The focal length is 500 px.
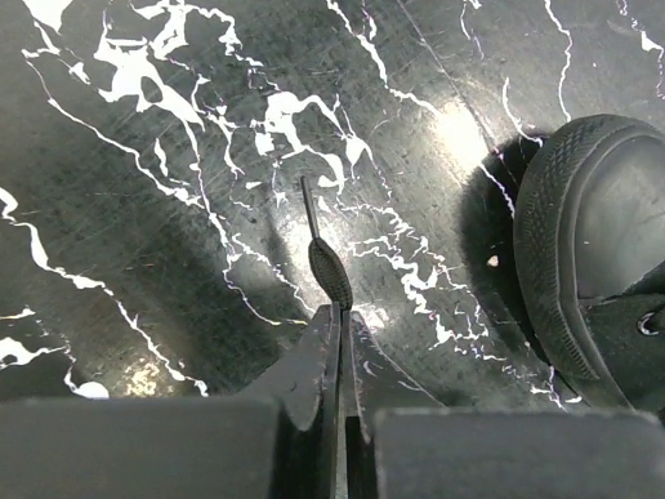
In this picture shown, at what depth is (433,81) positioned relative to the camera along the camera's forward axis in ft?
0.645

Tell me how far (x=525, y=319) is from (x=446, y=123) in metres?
0.089

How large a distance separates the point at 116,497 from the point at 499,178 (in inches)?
7.70

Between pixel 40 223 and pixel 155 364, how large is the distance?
0.060 meters

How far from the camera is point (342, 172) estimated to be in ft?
0.622

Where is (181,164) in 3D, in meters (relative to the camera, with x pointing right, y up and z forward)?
(-0.052, 0.030, 0.177)

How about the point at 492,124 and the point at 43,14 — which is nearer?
the point at 43,14

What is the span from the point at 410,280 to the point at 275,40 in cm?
10.3

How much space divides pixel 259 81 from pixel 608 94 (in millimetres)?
152

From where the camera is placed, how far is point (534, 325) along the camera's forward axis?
203 millimetres

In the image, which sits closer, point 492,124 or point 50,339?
point 50,339

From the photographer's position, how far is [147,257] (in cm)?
17.5

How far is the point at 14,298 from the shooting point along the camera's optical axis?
0.166m

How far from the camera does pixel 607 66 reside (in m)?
0.215

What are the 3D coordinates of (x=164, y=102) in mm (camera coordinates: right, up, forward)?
(-58, 50, 174)

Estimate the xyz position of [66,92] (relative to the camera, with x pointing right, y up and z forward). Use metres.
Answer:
(-0.087, 0.052, 0.167)

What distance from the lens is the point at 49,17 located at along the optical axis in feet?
0.543

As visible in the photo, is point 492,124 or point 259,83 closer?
point 259,83

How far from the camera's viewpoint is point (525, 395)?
8.37 inches

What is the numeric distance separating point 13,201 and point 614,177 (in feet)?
0.660

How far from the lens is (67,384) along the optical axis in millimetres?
171
